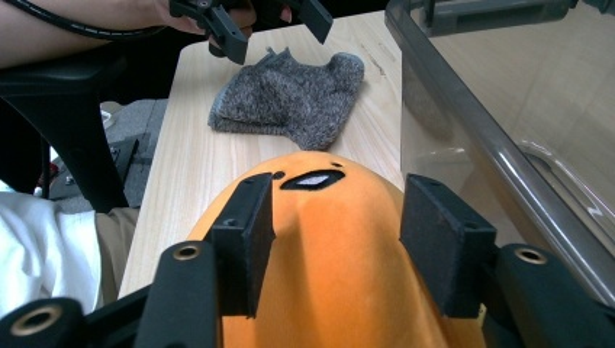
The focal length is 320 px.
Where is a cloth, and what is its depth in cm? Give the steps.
Pixel: (289, 97)
Edges: (231, 81), (351, 106)
Apparent size = sqrt((351 - 231)**2 + (106 - 81)**2) = 123 px
Real size ~ 12.3 cm
Distance from the camera = focal length * real size / apparent size = 320 * 12.3 / 123 = 32.0 cm
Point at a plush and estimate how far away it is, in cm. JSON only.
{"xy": [344, 296], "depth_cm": 8.0}
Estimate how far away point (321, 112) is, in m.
0.29
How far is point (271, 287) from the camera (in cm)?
8.8
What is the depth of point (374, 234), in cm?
9.2
